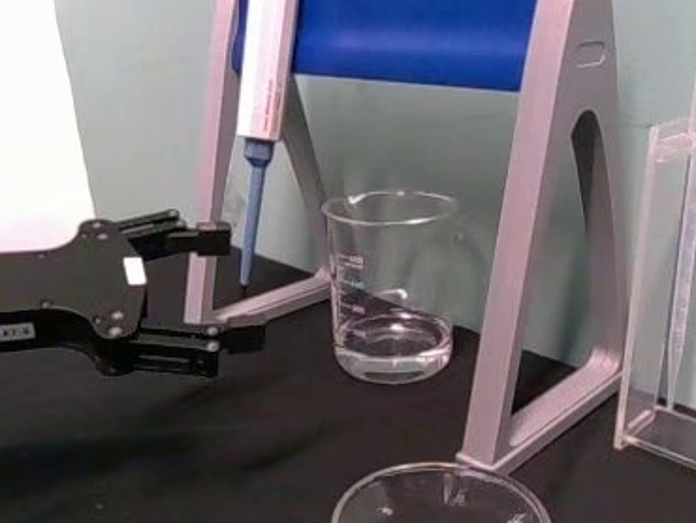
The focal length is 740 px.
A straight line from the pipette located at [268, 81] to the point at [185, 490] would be 26.1cm long.
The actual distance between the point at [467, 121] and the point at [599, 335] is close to 18.8cm.
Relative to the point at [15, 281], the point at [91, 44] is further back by 62.2cm.
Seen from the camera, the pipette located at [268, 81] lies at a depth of 49.9cm.
